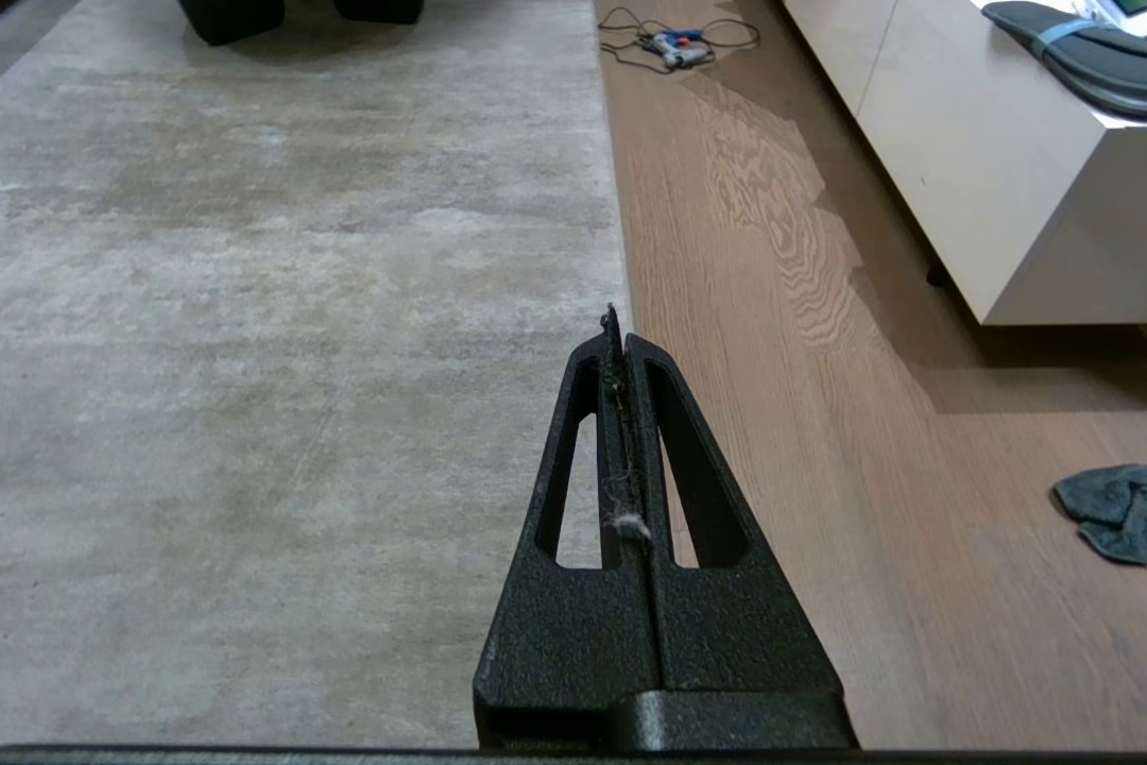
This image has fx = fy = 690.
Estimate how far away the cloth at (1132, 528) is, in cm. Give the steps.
Actual size ≈ 12.3 cm
Edge pixels: (1126, 563), (1144, 465)
Size in pixels = sqrt((1144 - 1126)^2 + (563 - 465)^2) = 100 px
Depth = focal length * actual size / size in pixels = 690 * 12.3 / 100 = 84.9 cm
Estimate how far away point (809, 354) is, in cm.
105.1
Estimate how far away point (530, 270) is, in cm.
116.2
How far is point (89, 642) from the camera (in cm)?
75.8
